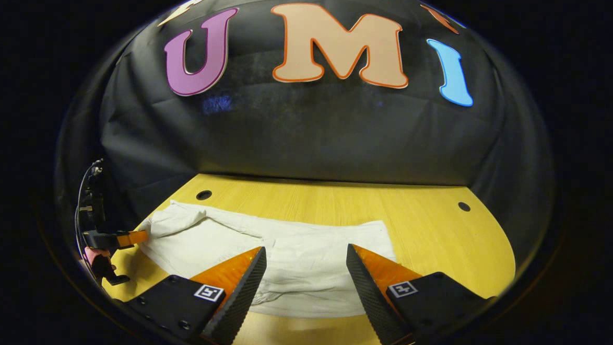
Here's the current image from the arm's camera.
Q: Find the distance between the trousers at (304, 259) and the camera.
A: 25.6 centimetres.
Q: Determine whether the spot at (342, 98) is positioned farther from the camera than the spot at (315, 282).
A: Yes.
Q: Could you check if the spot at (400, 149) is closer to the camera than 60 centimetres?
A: Yes.
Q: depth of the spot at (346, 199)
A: 45.2 centimetres.
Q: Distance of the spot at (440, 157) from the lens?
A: 41.0 centimetres.
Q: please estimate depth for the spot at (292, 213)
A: 39.7 centimetres.
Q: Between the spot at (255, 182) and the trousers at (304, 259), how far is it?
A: 35.8 centimetres.
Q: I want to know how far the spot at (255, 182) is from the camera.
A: 54.2 centimetres.
